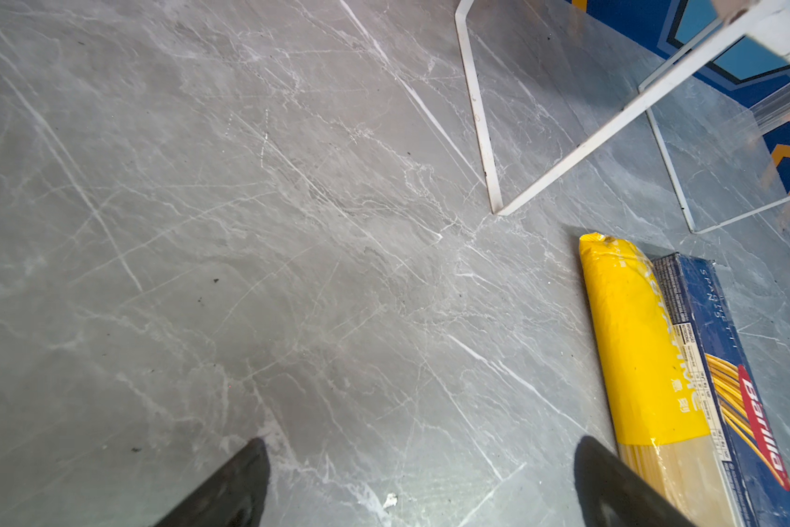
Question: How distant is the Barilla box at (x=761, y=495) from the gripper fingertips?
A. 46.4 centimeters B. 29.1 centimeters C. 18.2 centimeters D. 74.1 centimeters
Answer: B.

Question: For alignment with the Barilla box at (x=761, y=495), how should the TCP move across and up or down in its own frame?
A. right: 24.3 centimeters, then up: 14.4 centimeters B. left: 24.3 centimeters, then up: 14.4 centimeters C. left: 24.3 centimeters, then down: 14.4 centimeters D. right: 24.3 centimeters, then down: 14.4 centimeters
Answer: D.

